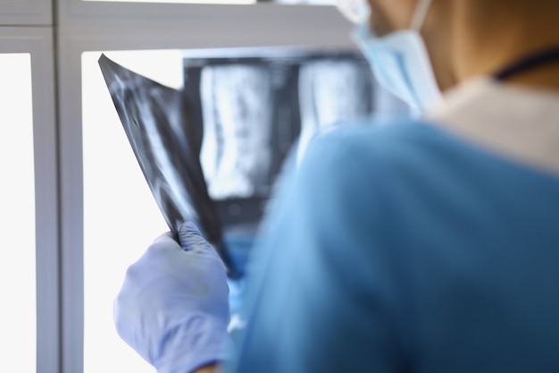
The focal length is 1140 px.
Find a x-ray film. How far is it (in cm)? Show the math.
Position in the image: (165, 149)
Endpoints: (103, 55), (233, 276)
Apparent span = sqrt((233 - 103)^2 + (276 - 55)^2) = 256 px
Physical span ≈ 24.0 cm
Distance from the camera = focal length * physical span / apparent span = 1140 * 24.0 / 256 = 106.9 cm
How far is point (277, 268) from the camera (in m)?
0.761
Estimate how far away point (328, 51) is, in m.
1.205
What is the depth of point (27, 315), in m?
1.052
